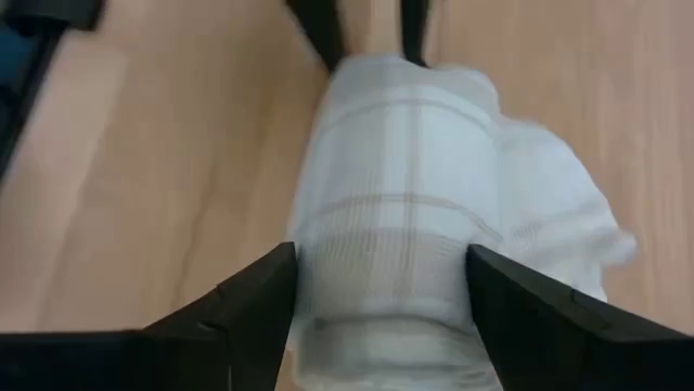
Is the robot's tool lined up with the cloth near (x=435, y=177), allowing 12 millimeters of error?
No.

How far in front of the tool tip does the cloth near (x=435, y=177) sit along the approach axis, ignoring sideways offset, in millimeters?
~11 millimeters.

